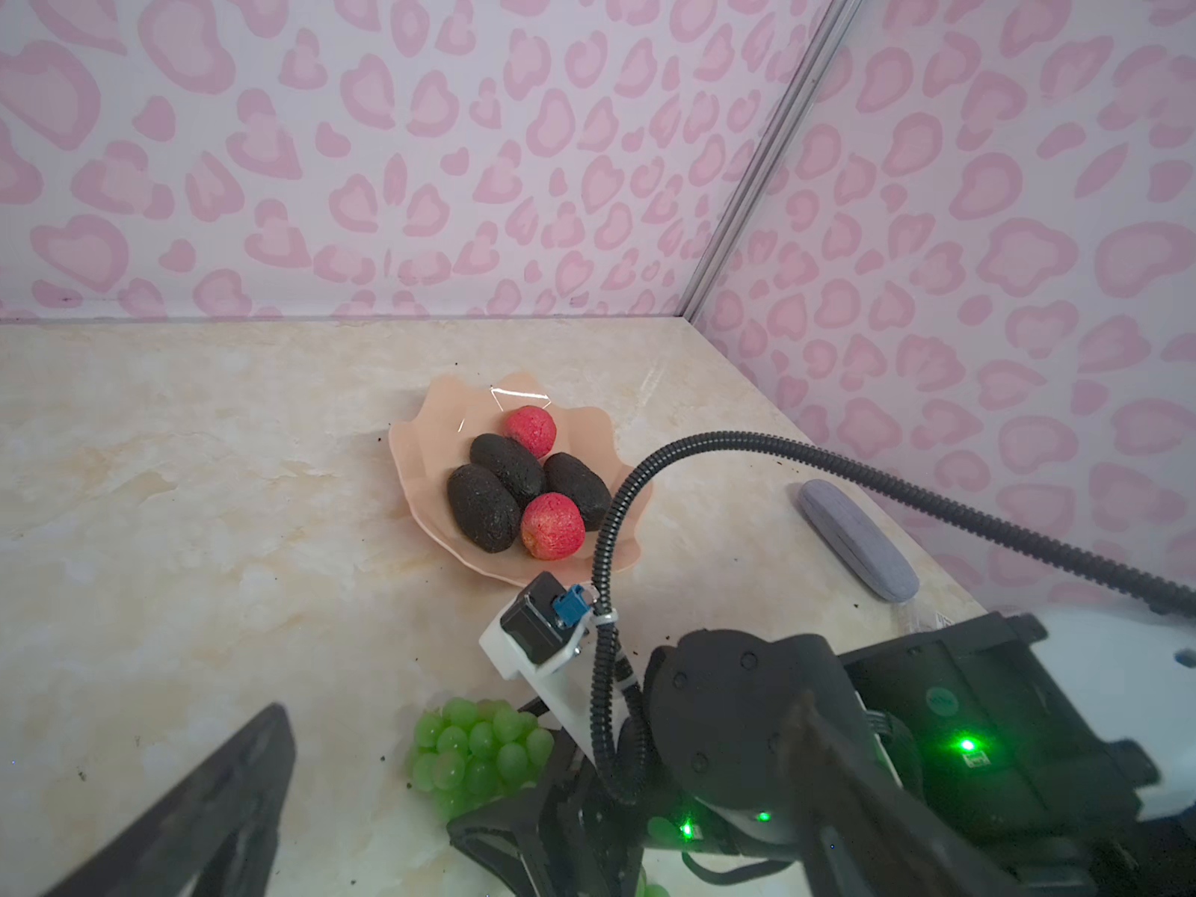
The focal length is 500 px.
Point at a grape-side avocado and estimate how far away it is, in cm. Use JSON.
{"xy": [483, 506], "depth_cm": 43.4}
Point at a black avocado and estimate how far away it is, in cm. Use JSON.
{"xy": [498, 453], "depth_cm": 48.5}
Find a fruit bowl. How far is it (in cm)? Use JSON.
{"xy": [463, 412], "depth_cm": 52.8}
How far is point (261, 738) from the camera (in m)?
0.085
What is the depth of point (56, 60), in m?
0.413
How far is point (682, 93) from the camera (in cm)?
69.6
